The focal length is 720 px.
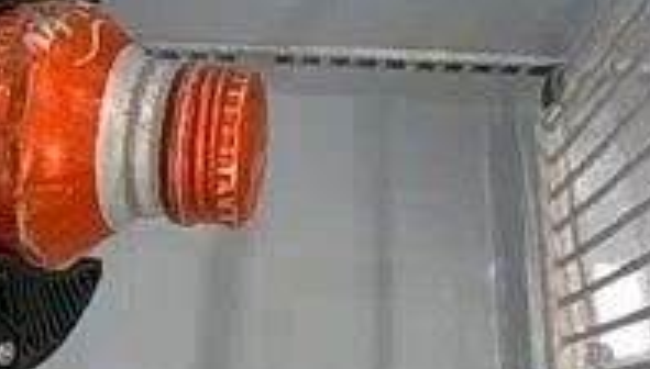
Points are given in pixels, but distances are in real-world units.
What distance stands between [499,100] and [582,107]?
0.061m

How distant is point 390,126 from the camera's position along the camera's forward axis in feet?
1.252

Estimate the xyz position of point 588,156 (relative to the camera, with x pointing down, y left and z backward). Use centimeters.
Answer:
(-1.2, -11.0, -29.8)

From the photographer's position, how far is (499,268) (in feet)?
1.185

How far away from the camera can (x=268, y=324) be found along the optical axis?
35.2cm

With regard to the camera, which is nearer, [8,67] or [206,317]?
[8,67]

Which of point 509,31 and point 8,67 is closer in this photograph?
point 8,67

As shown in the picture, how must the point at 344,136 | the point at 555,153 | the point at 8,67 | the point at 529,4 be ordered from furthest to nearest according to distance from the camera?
the point at 344,136 → the point at 555,153 → the point at 529,4 → the point at 8,67

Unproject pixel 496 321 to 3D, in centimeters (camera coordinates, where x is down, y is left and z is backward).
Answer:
(6.6, -8.3, -35.4)

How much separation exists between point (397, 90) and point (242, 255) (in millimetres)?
117

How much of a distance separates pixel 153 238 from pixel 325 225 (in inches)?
3.38

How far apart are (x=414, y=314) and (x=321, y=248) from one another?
0.181 feet

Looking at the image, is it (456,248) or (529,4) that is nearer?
(529,4)

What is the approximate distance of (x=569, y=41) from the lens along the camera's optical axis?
1.077 ft

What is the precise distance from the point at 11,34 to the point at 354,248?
0.248 m

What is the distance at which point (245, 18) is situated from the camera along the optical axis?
0.323 metres

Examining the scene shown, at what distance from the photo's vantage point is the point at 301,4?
12.24 inches

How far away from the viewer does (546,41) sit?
0.330 metres

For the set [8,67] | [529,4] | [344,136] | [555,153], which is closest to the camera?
[8,67]

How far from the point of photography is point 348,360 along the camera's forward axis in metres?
0.347

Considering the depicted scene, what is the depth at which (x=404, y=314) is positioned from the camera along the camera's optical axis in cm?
35.4

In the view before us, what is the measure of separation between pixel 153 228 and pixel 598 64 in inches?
8.82

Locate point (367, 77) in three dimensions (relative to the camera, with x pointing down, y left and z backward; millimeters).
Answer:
(-56, -22, -368)
